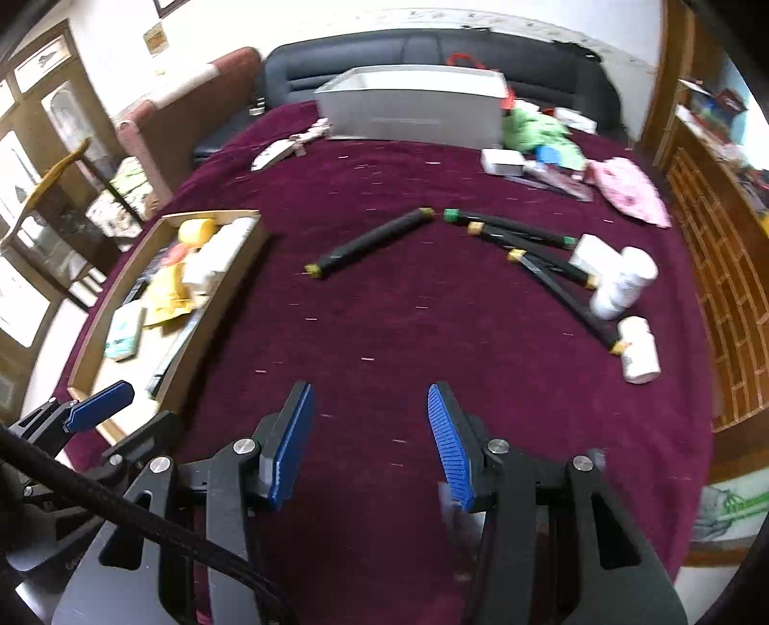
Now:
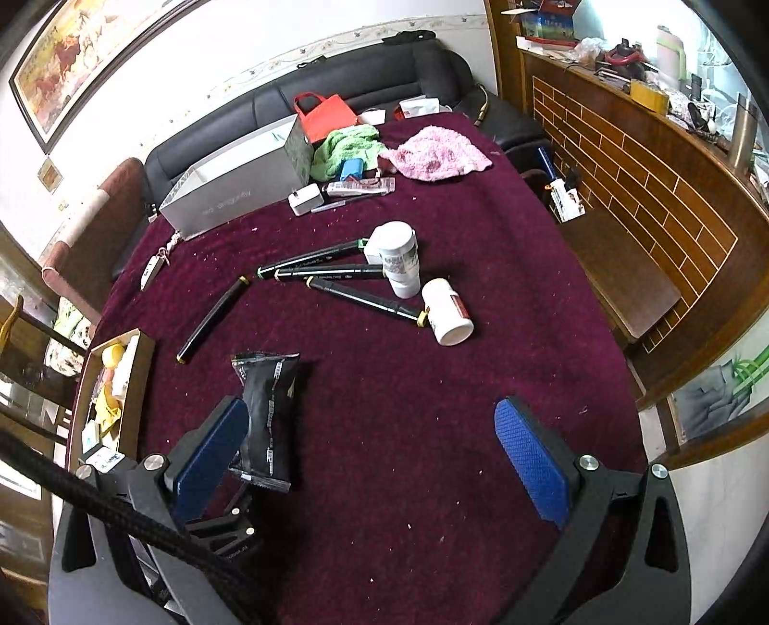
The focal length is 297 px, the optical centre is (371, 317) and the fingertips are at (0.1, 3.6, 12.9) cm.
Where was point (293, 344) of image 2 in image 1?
[483, 315]
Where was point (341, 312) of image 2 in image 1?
[542, 304]
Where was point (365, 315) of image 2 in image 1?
[562, 317]
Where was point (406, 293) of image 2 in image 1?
[607, 315]
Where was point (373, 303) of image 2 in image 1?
[578, 310]
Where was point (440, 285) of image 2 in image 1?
[642, 326]
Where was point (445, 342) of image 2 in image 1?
[631, 379]
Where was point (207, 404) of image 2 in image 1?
[346, 344]
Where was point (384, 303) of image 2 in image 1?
[586, 315]
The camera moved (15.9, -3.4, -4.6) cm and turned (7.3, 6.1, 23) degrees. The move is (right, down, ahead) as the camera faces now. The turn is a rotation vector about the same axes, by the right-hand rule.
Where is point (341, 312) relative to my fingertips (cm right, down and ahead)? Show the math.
Same point in image 1: (542, 304)
Lens distortion: too large to triangulate
Depth by eye: about 31.5 cm
Right of the camera = (x - centre x) * depth / focal length = (341 - 371) * 31.5 / 297 = -3.2 cm
Down from the camera = (y - centre y) * depth / focal length = (312 - 317) * 31.5 / 297 = -0.5 cm
Offset = (right, down, depth) - fingertips = (-3.2, -0.5, 31.5) - (0.1, 3.6, 12.9) = (-3.3, -4.1, 18.6) cm
Between the fingers? no
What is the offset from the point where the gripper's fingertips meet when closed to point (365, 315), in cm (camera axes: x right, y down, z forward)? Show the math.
Same point in image 1: (562, 317)
Lens distortion: too large to triangulate
Depth by eye: about 30.6 cm
Right of the camera = (x - centre x) * depth / focal length = (365 - 371) * 30.6 / 297 = -0.6 cm
Down from the camera = (y - centre y) * depth / focal length = (315 - 317) * 30.6 / 297 = -0.2 cm
Offset = (right, down, depth) - fingertips = (-0.6, -0.2, 30.6) - (0.1, 3.6, 12.9) = (-0.7, -3.8, 17.7) cm
Between the fingers? no
